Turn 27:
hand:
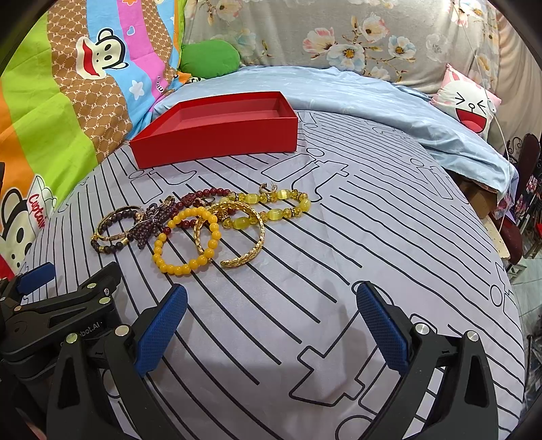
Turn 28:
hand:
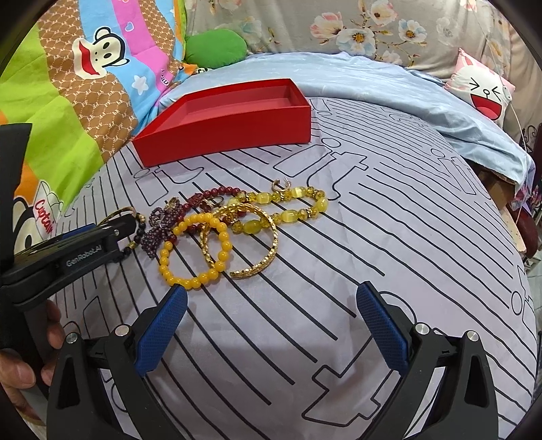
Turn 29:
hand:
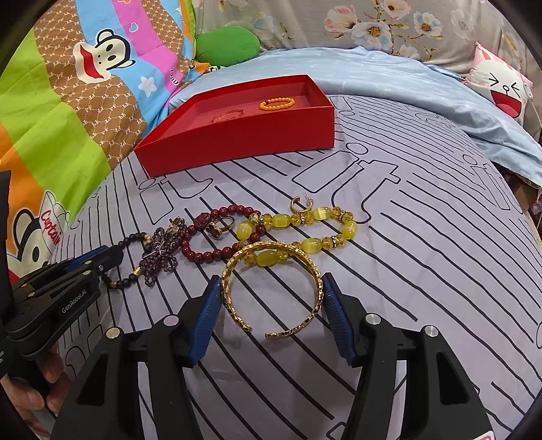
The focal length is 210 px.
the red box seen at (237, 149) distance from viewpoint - 217 millimetres.
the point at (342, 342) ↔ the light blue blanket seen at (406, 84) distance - 537 millimetres.
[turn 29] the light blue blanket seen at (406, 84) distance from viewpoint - 326 millimetres.
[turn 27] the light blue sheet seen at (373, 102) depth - 462 millimetres.
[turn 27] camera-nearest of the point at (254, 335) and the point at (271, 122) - The point at (254, 335).
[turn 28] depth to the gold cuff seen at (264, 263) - 139 millimetres.
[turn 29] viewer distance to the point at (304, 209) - 162 millimetres.
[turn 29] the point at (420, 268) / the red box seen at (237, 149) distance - 207 millimetres.
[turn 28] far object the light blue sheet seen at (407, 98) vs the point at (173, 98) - The point at (173, 98).
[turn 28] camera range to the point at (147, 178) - 241 millimetres.
